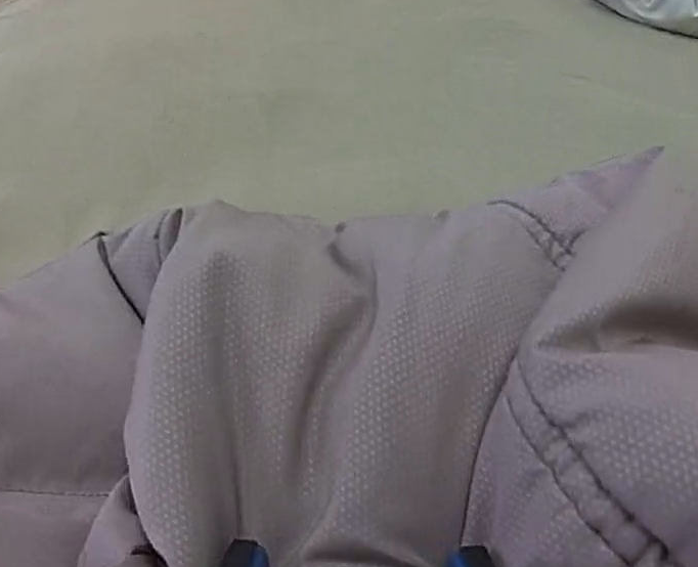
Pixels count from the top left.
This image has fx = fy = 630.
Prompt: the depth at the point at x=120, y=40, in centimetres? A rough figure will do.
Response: 51

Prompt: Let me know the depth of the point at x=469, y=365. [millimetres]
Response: 122

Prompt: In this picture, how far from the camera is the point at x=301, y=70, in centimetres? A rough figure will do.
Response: 42

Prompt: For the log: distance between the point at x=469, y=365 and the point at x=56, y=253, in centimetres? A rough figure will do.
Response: 19

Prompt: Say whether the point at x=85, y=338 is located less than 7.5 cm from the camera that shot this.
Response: no

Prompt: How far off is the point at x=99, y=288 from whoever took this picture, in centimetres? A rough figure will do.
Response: 17

